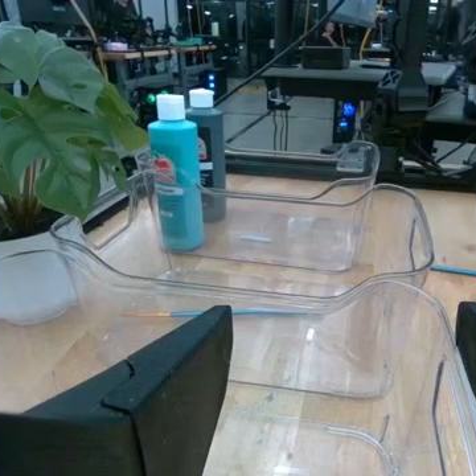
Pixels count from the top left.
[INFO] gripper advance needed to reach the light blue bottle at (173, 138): 35 cm.
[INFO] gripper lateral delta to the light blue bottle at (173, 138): 14 cm to the left.
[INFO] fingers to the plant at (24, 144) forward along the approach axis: 16 cm.
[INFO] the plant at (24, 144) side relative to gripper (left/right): Left.
